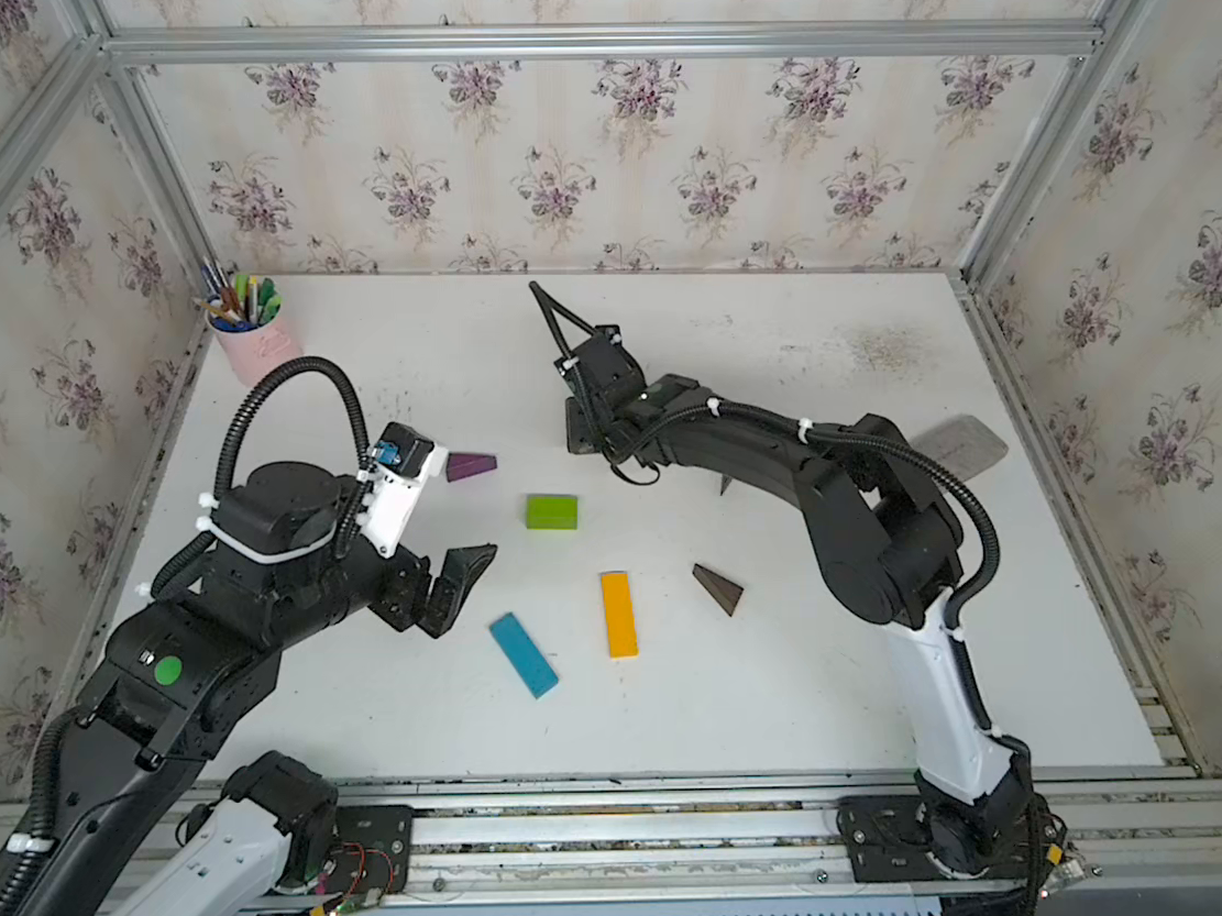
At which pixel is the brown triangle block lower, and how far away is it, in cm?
(727, 594), 88.2 cm
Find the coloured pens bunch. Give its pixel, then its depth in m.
(233, 302), 1.041 m
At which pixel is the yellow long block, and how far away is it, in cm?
(614, 586), 90.7 cm
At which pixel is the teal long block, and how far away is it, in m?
(507, 629), 0.871 m
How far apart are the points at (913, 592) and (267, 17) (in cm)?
92.0
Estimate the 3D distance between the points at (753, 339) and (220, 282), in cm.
72.4
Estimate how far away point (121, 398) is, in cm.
101.2
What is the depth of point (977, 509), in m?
0.501
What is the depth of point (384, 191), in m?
1.157
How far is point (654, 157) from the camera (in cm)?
112.4
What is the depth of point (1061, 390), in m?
1.091
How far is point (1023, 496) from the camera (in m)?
1.003
